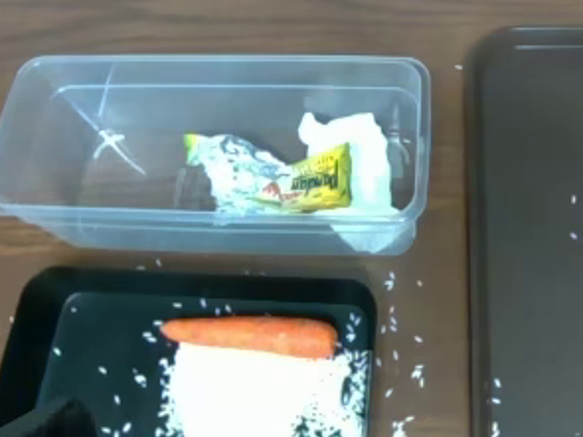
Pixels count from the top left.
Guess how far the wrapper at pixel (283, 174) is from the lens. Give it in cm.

52.8 cm

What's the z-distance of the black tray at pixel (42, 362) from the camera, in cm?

53.2 cm

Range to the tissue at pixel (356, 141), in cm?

51.9 cm

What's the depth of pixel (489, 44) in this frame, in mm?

560 mm

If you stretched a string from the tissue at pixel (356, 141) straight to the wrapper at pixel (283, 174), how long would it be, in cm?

6.5 cm

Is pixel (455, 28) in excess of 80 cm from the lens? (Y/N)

N

